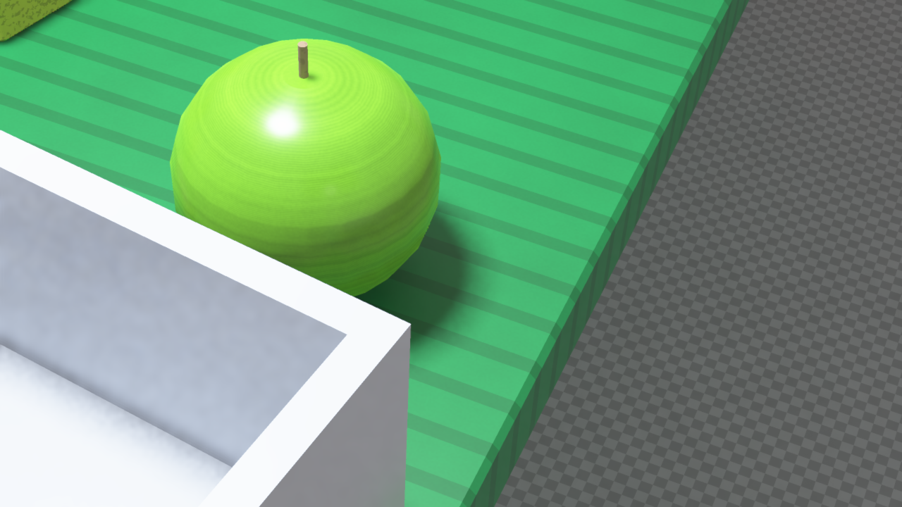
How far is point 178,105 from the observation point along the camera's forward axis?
496 mm

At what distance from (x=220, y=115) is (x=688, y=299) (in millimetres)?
1137

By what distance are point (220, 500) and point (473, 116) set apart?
22.3 cm

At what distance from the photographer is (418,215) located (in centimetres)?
41.2

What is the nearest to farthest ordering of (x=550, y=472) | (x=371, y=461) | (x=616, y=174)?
(x=371, y=461), (x=616, y=174), (x=550, y=472)

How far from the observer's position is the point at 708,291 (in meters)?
1.507

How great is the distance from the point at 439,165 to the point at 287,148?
49mm

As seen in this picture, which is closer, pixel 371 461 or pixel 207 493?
pixel 371 461

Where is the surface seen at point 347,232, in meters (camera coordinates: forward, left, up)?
(0.398, 0.026, 0.005)

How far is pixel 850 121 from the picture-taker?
1.692m

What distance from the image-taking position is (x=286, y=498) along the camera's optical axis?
312 mm

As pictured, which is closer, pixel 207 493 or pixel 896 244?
pixel 207 493

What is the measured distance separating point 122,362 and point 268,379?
0.050m

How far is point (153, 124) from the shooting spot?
1.606ft

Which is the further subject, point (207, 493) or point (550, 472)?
point (550, 472)

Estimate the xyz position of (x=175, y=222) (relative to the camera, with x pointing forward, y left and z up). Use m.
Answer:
(0.354, 0.062, 0.007)

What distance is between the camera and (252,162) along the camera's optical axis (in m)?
0.393

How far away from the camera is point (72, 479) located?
39.1cm

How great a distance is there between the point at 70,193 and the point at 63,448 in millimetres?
75

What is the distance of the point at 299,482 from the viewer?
1.033 feet

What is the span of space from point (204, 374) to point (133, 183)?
0.114 meters

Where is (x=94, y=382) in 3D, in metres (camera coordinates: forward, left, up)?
(0.406, 0.092, -0.033)

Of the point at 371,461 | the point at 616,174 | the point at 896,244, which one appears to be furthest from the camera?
the point at 896,244
